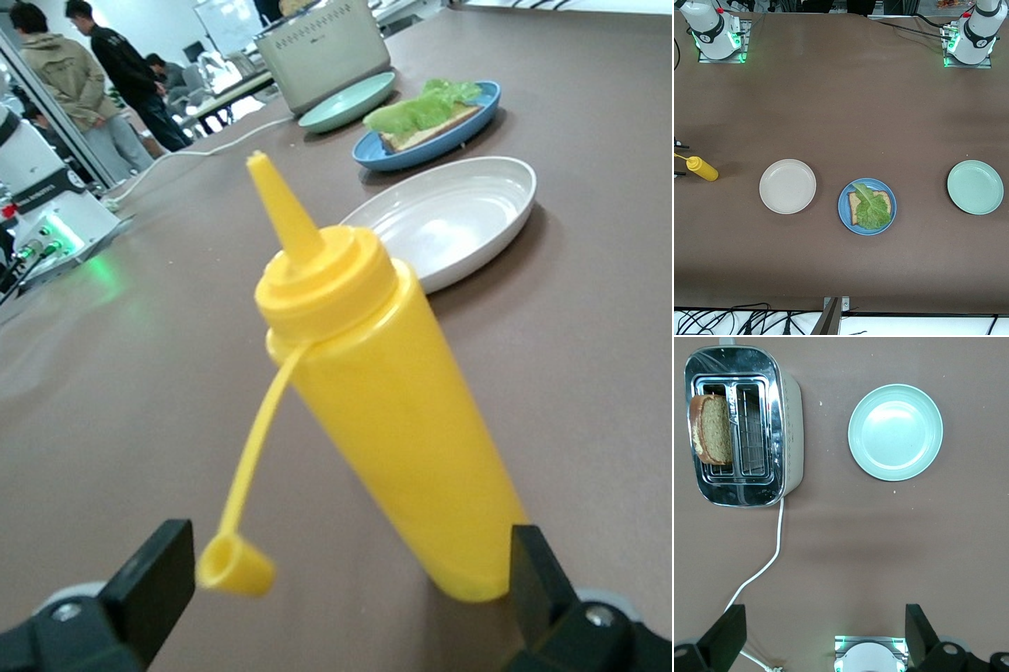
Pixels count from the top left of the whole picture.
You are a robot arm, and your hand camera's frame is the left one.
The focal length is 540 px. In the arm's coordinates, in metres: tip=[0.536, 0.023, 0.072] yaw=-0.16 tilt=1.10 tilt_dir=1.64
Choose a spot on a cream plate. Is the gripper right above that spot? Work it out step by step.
Cream plate: at (439, 221)
Going straight down, the gripper lands at: (448, 640)
Gap right in the picture ≈ 0.030 m
Gap up in the picture ≈ 0.346 m
Picture right, in the arm's axes = (cos(yaw), sin(yaw)) = (cos(-0.16), sin(-0.16)) = (0.987, -0.159)
Picture up, in the arm's axes = (-sin(yaw), cos(yaw)) = (0.159, 0.987)
Move = gap right · picture right + gap up · picture up = 0.030 · (0.987, -0.159) + 0.346 · (0.159, 0.987) = (0.085, 0.337) m
Target = tip + move = (0.536, 0.023) + (0.085, 0.337) = (0.621, 0.360) m
Distance to move = √(0.085² + 0.337²) = 0.348 m
Lined up (within 0.02 m)? 0.348 ≥ 0.02, so no
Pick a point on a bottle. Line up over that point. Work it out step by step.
Bottle: at (389, 419)
Going straight down, the gripper lands at: (448, 640)
Gap right in the picture ≈ 0.026 m (measured parallel to the ground, though from here the point appears left of the landing spot)
Gap up in the picture ≈ 0.010 m
Picture right, in the arm's axes = (cos(yaw), sin(yaw)) = (cos(-0.16), sin(-0.16)) = (0.987, -0.159)
Picture up, in the arm's axes = (-sin(yaw), cos(yaw)) = (0.159, 0.987)
Move = gap right · picture right + gap up · picture up = 0.026 · (0.987, -0.159) + 0.010 · (0.159, 0.987) = (0.027, 0.006) m
Target = tip + move = (0.536, 0.023) + (0.027, 0.006) = (0.563, 0.029) m
Distance to move = √(0.027² + 0.006²) = 0.028 m
Lined up already (within 0.02 m)? 0.028 ≥ 0.02, so no
